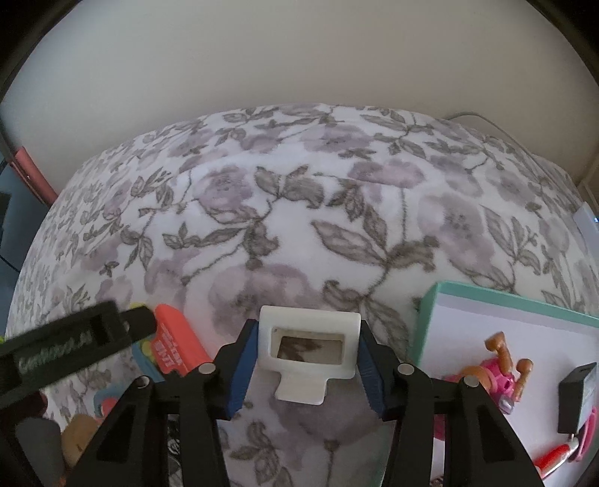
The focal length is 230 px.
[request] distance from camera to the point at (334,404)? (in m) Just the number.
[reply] 0.114
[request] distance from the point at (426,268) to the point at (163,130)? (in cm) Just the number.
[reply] 48.1
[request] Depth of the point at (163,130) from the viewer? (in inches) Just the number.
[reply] 13.1
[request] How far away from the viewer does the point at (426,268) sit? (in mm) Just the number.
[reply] 145
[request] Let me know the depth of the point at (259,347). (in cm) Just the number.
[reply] 11.1
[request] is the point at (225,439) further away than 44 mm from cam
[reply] yes
